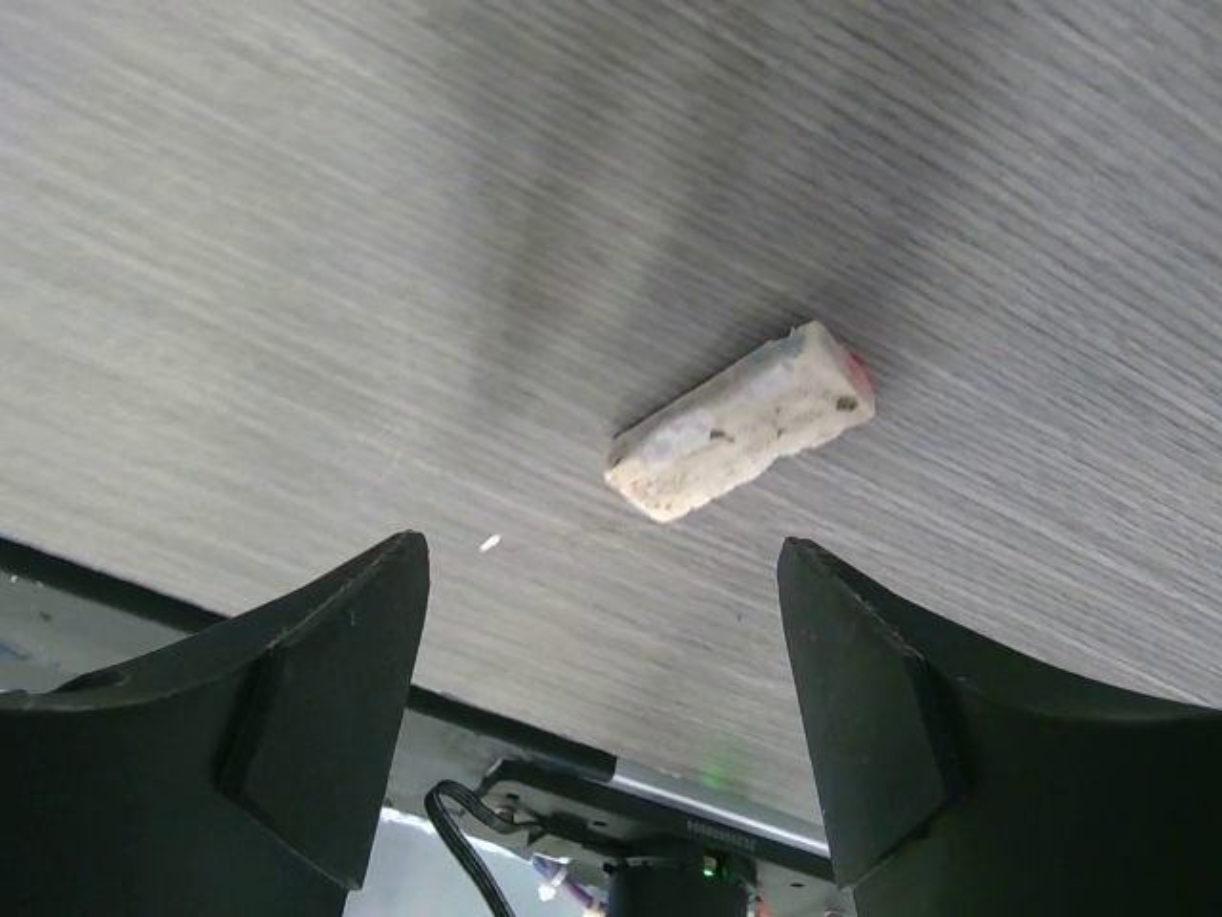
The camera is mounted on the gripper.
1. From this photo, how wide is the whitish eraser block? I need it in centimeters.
2.2
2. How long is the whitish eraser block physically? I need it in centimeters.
5.5
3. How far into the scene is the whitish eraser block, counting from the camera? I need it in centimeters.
13.6
